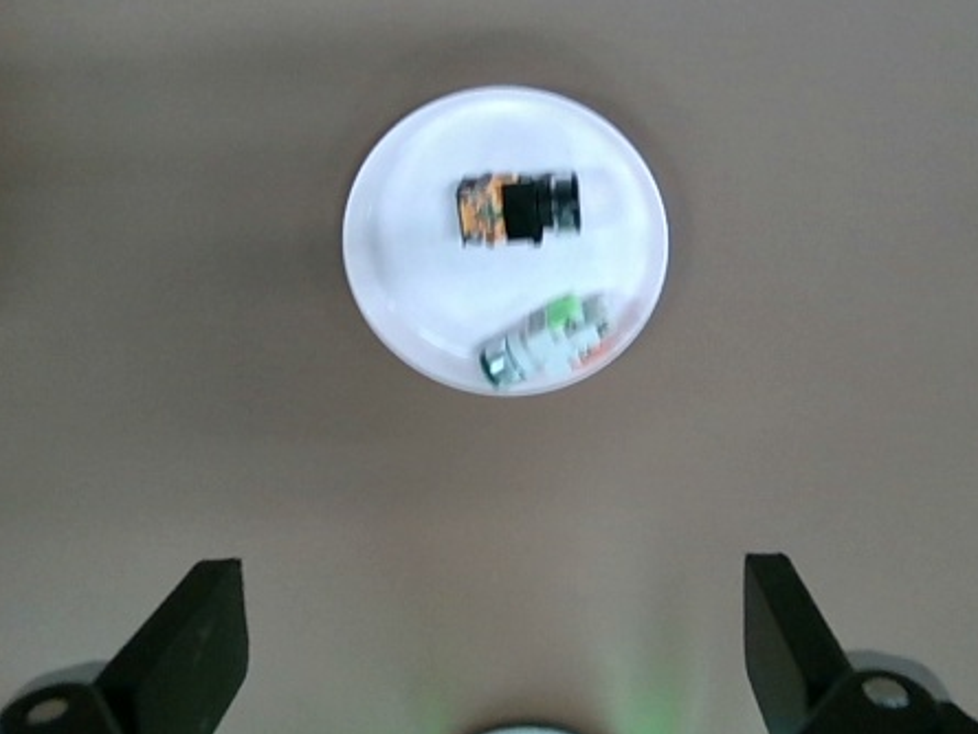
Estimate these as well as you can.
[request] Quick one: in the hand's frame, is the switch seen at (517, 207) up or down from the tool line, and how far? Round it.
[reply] Move the gripper 0.05 meters up.
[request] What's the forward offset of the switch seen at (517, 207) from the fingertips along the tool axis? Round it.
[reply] 0.32 meters or so.
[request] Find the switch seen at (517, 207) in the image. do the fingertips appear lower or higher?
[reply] The fingertips are lower in the image.
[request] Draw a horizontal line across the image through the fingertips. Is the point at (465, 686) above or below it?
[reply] The point at (465, 686) appears below the fingertips in the image.
